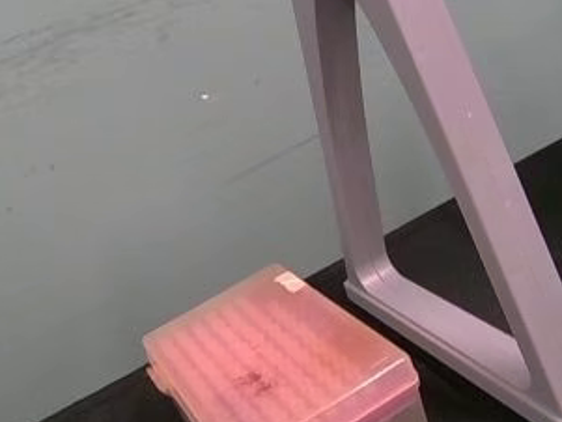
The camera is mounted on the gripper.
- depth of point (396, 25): 10.5 inches
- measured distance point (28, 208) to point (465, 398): 18.4 inches
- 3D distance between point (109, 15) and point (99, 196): 6.6 inches
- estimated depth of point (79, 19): 25.0 inches
